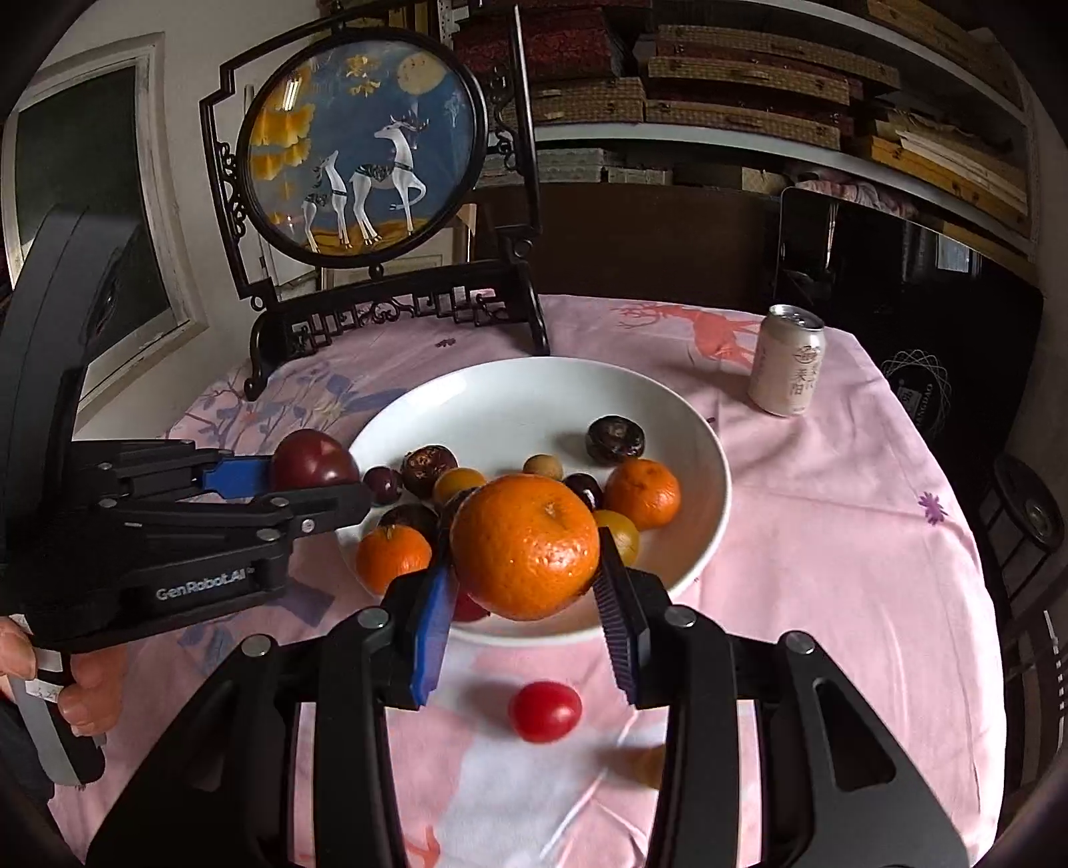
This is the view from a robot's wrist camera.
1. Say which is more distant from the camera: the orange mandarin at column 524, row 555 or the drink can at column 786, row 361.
drink can
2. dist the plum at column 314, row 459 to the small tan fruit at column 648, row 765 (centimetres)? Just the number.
18.8
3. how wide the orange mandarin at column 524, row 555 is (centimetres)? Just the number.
3.9
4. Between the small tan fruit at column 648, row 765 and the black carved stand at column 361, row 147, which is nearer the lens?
small tan fruit
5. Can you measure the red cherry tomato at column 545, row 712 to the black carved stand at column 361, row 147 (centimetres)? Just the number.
52.2
